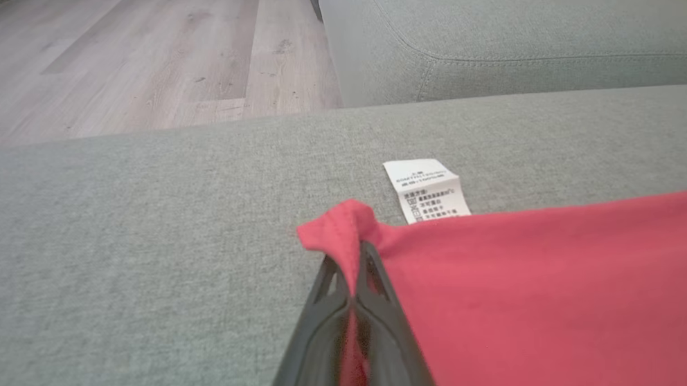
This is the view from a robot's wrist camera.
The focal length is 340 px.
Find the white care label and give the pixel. <426, 189>
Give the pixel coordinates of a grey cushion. <81, 258>
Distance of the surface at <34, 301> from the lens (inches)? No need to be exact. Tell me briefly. Looking through the camera, the surface at <34, 301> is about 5 inches away.
